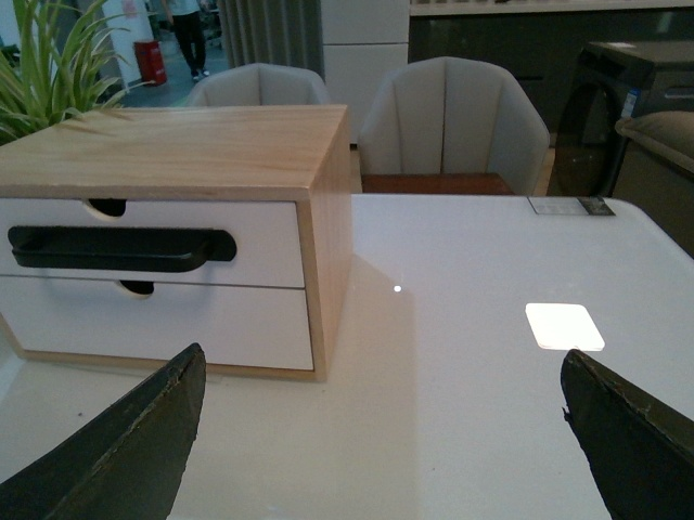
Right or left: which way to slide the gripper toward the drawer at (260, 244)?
Left, I think.
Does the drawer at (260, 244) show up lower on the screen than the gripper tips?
No.
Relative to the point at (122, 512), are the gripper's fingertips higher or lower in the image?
In the image, the gripper's fingertips appear higher than the point at (122, 512).
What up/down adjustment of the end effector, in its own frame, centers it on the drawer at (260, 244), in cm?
It's 9.1cm down.
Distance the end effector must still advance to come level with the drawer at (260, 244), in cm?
About 23.6cm along the axis.
